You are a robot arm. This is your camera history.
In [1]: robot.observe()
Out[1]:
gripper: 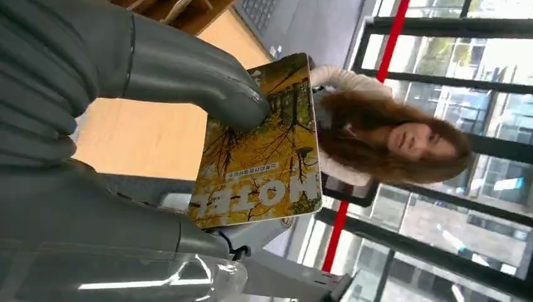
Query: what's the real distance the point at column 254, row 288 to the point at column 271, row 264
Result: 0.12m
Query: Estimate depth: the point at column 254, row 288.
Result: 1.22m
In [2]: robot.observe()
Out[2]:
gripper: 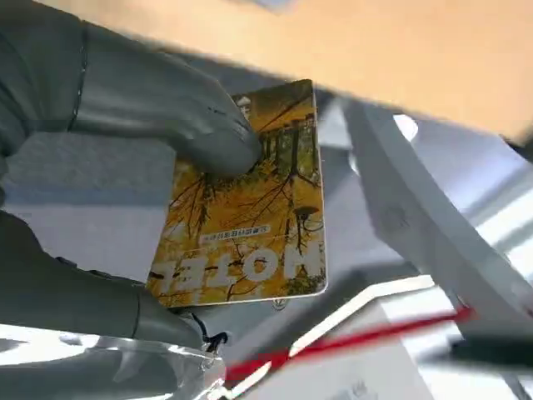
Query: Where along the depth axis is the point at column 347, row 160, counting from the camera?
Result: 1.77m
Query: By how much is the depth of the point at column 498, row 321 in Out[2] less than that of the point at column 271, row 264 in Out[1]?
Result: 0.27m
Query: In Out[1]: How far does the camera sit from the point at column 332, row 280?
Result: 1.18m
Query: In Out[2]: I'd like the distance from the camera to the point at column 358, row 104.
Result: 1.37m
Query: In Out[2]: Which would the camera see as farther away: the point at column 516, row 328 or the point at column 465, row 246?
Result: the point at column 465, row 246
